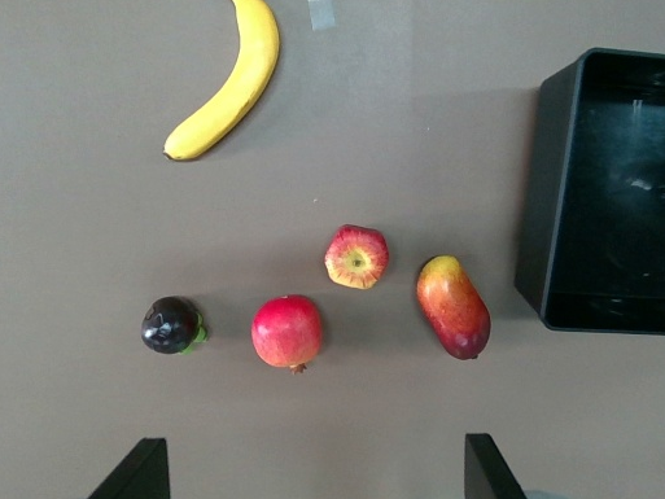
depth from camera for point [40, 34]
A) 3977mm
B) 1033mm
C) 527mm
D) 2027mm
C
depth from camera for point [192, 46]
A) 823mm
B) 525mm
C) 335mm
B
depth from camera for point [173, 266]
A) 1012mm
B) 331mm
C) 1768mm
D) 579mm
D
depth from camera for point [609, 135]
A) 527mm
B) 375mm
A
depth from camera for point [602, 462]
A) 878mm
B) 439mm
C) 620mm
C
